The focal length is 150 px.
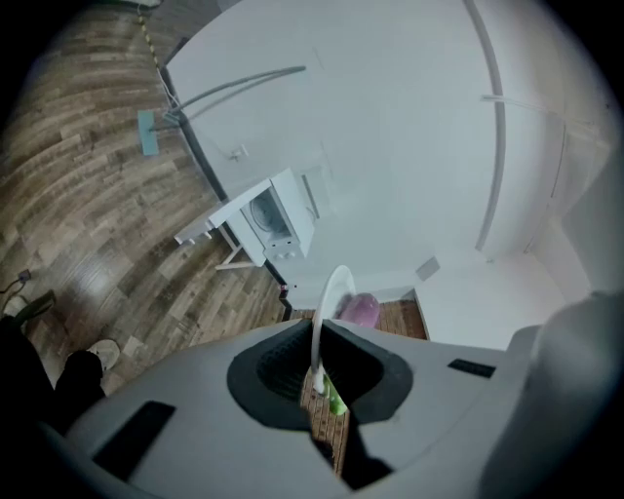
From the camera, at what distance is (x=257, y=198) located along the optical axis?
79.6 cm

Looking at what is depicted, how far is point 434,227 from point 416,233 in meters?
0.148

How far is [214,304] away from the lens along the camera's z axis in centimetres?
87.8

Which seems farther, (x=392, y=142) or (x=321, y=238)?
(x=321, y=238)

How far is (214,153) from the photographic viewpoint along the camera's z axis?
0.811m

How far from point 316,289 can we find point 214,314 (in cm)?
96.3

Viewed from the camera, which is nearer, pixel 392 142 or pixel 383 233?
pixel 392 142

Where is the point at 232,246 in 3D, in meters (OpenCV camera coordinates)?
(-0.631, -0.018, 1.069)

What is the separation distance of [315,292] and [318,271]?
25.4 centimetres

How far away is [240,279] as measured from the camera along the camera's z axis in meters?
1.146

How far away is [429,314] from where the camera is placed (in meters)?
0.933

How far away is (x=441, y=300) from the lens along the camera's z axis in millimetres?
956

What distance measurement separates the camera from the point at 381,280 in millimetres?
1290

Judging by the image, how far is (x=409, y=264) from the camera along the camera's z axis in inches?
46.62

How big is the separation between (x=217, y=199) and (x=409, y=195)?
1400mm

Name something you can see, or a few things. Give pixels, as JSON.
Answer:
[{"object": "eggplant", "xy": [359, 310]}]

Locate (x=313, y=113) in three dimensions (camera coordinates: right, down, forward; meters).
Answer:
(0.002, -0.730, 0.628)

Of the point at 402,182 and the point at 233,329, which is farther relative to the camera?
the point at 233,329
